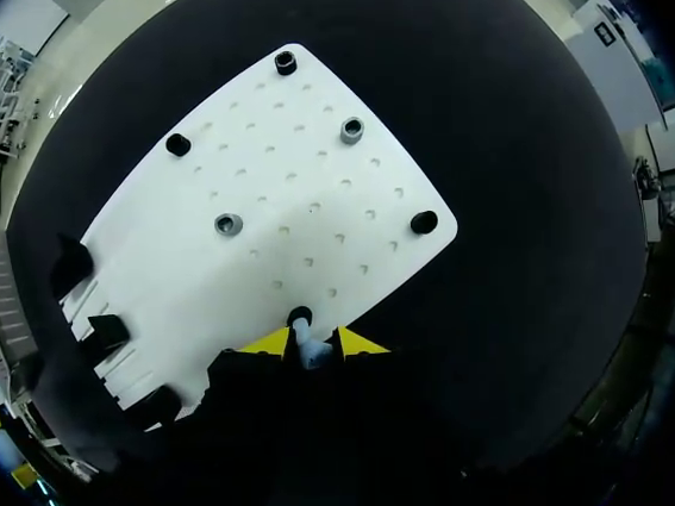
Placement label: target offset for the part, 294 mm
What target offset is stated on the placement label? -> 294 mm
What's the as-the-crow-flies distance from the black socket at <300, 313> to the board at <312, 176>? -> 71 millimetres
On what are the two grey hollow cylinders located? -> On the white board
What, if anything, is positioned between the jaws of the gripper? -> A small pale blue object is positioned between the gripper's jaws.
Estimate the camera's range to the spot at <469, 274>. -> 135 millimetres
How far is the board at <312, 176> from where the picture was taken? -> 126 millimetres
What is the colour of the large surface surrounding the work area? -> Black
